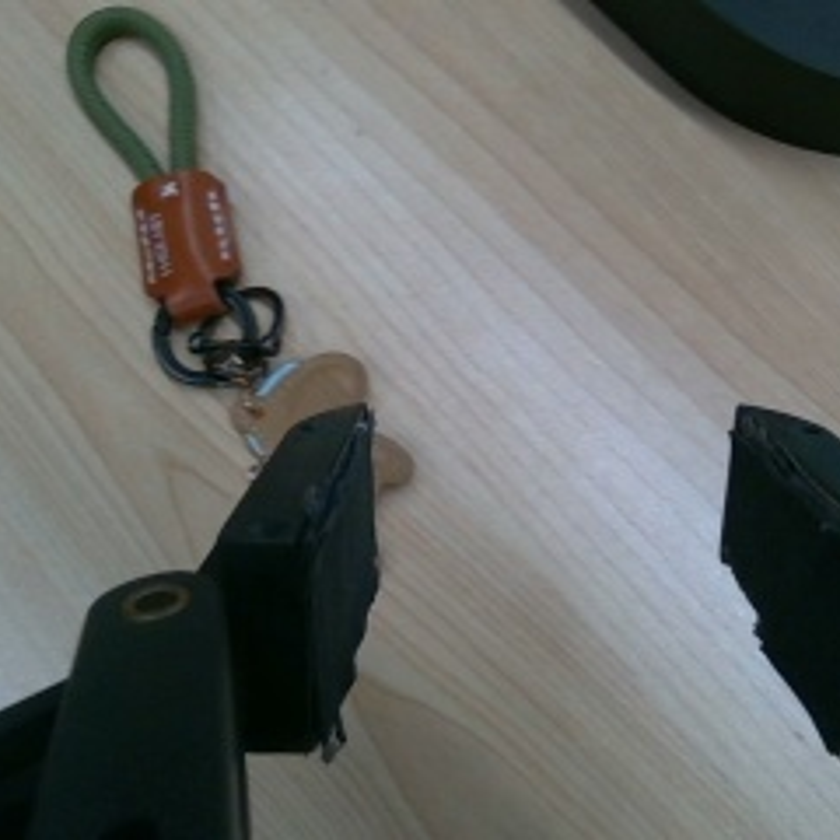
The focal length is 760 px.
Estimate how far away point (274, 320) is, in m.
0.203
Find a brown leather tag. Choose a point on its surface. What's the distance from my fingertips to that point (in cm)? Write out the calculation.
Where the fingertips would meet: pixel (545, 463), depth ≈ 11.2 cm
Brown leather tag: pixel (180, 201), depth ≈ 19.8 cm
Ahead = object depth - fingertip depth = 19.8 - 11.2 = 8.6 cm
Right of the fingertips ≈ -8.9 cm
Down from the fingertips ≈ -6.4 cm
Straight-line distance = √(ahead² + right² + down²) = √(8.6² + (-8.9)² + (-6.4)²) = 13.9 cm
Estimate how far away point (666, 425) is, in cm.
19.8
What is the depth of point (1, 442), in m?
0.196
